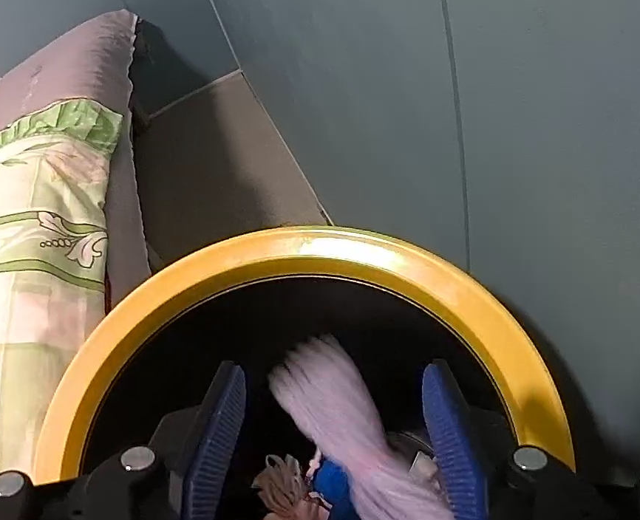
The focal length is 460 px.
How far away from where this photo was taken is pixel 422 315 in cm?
22.2

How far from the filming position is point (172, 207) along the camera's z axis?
3.995ft

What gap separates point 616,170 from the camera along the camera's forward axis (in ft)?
0.366

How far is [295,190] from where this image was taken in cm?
109.8

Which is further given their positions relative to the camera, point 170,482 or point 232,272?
point 232,272

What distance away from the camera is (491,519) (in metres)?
0.065

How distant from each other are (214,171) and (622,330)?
1221 mm

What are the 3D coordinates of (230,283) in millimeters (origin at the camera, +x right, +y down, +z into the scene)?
(-52, 14, 261)

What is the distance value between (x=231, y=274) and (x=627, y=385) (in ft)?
0.691

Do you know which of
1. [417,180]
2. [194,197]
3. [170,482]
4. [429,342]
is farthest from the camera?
[194,197]

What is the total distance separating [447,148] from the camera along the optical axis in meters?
0.231

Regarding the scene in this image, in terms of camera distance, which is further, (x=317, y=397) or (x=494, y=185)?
(x=317, y=397)

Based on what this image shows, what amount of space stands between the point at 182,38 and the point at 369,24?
1449 millimetres

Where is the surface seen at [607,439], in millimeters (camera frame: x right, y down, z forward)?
(142, 90, 180)

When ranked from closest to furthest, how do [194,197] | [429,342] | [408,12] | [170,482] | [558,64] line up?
1. [170,482]
2. [558,64]
3. [408,12]
4. [429,342]
5. [194,197]

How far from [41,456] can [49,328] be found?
0.593ft

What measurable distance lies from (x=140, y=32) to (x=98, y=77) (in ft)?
2.132

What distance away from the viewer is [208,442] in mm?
84

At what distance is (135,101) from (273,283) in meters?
1.551

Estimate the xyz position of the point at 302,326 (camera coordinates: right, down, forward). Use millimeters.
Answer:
(-11, 41, 281)

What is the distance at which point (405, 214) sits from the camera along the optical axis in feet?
1.273

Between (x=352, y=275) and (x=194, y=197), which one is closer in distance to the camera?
(x=352, y=275)

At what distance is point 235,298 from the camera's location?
26.7 centimetres
